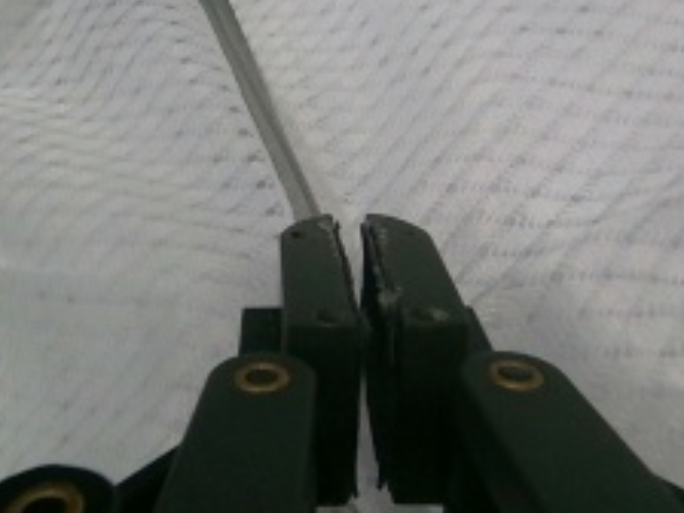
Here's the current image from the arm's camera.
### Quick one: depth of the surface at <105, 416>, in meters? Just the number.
0.130

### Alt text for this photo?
A dark robot gripper points toward a thin grey rod over a pale, textured cloth.

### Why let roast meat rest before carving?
Resting helps the meat hold on to its juices when it's cut.

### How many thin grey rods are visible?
Just one

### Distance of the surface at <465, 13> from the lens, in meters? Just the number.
0.150

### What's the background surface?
White, textured fabric

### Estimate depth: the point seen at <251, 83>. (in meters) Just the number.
0.163

